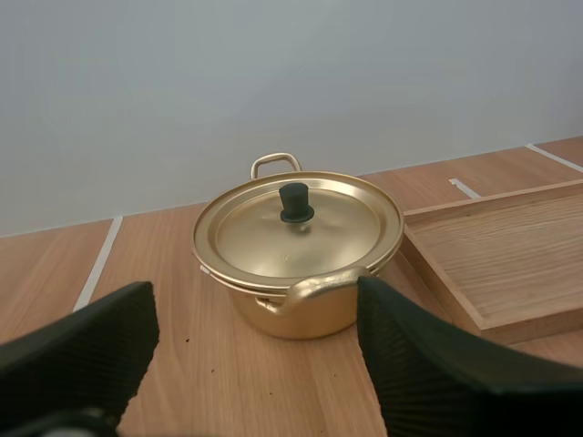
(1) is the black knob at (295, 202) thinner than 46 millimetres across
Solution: Yes.
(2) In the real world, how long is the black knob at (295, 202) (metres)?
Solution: 0.033
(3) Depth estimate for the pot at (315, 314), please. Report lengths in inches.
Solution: 9.8
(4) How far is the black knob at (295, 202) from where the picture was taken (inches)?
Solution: 10.9
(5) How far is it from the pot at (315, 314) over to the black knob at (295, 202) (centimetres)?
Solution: 8.6
